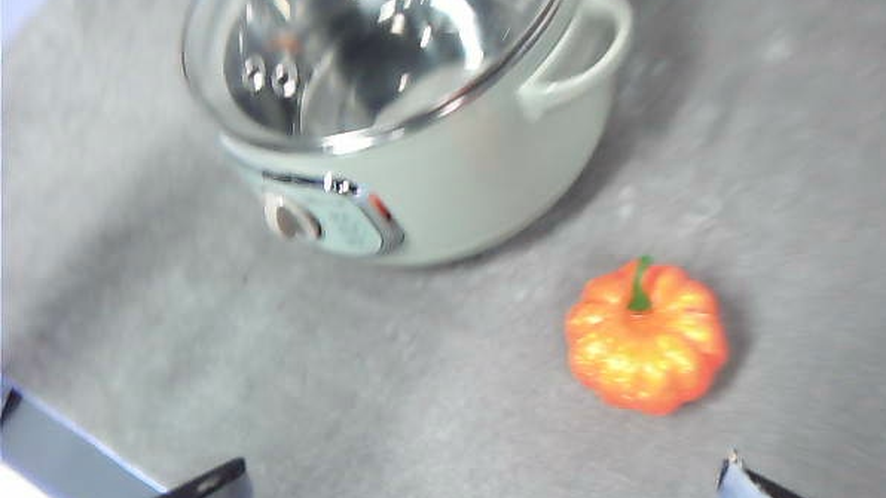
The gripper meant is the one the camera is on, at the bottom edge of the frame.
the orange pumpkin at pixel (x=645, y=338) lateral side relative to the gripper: right
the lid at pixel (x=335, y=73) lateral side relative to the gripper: left
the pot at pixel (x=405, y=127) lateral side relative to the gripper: left
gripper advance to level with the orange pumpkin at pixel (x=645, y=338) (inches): 7.9
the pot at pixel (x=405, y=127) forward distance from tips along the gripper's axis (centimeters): 22.5
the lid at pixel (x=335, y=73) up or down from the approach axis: up
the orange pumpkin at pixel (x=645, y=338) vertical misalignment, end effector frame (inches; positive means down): 1.8
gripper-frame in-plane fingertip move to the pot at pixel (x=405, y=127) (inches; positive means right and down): [-1.5, -2.1]
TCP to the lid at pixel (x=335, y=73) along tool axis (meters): 0.410
